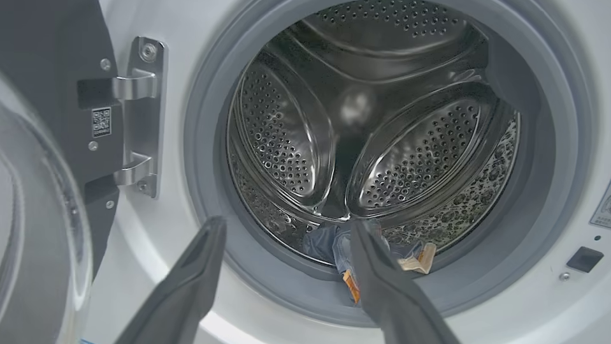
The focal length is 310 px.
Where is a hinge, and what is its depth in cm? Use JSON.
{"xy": [139, 89], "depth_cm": 24.5}
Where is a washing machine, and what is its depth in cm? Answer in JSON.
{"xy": [459, 106], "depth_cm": 52.4}
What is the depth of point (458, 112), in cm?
52.6
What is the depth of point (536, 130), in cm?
24.8
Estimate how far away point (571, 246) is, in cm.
26.4
